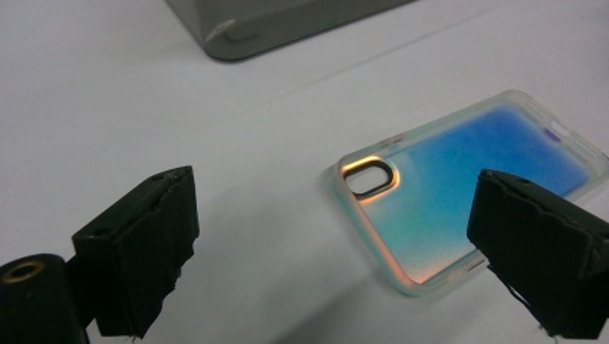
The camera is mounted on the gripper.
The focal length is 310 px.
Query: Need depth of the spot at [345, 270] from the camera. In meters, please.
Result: 0.140
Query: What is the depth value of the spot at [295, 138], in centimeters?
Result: 17.9
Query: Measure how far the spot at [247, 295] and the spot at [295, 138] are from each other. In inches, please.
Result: 3.5
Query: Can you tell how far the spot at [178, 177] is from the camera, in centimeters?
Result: 8.7
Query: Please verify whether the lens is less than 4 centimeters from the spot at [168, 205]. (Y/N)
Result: N
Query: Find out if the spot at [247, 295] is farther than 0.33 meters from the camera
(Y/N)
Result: N
